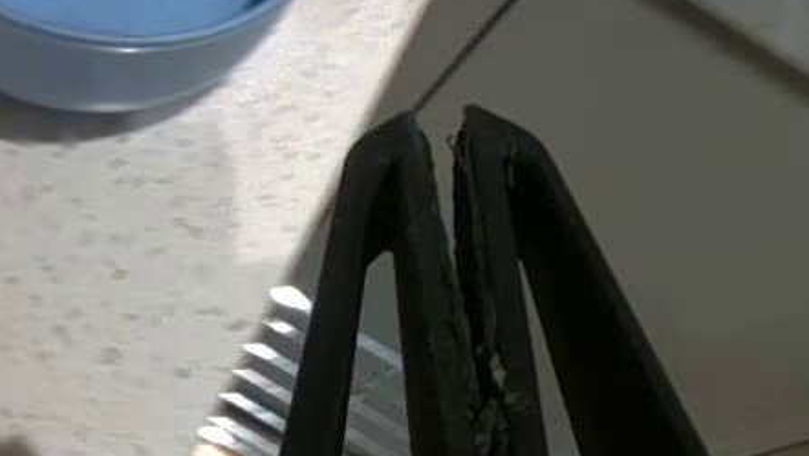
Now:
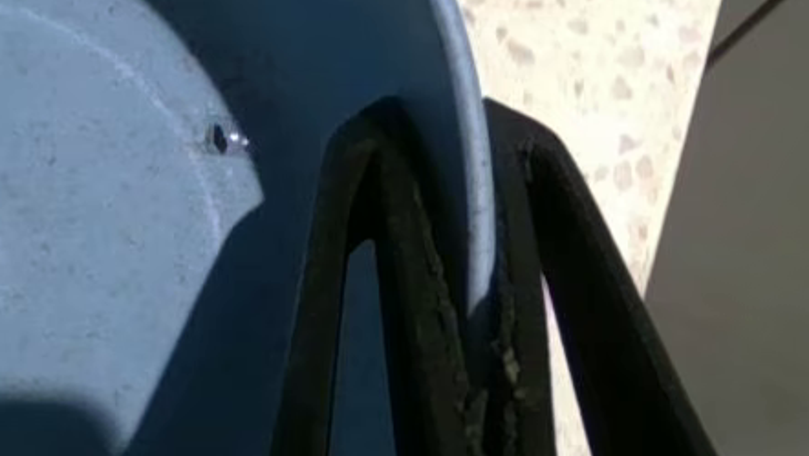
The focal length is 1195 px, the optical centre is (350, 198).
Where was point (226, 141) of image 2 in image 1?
out of view
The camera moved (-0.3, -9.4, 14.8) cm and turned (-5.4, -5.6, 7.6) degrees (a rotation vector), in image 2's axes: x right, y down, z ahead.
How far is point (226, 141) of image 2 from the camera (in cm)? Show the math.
In image 1: out of view, so can't triangulate
Depth by eye: about 16.0 cm
